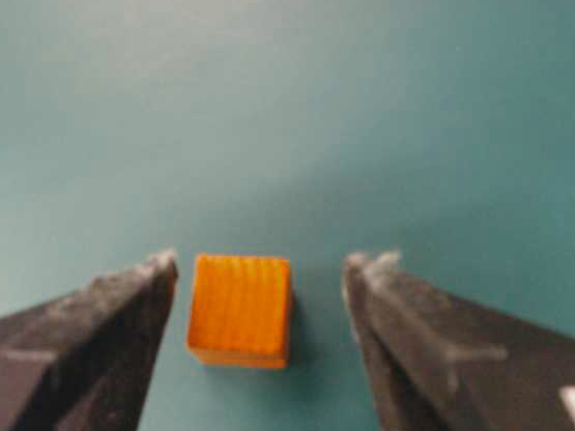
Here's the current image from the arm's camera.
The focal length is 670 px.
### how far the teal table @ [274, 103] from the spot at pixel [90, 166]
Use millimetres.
Just about 54 millimetres.

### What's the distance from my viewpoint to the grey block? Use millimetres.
I can't find the grey block in this picture.

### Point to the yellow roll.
I can't answer that: there isn't a yellow roll in the photo.

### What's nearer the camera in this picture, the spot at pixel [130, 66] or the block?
It's the block.

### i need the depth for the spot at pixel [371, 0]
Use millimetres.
204 millimetres, roughly.

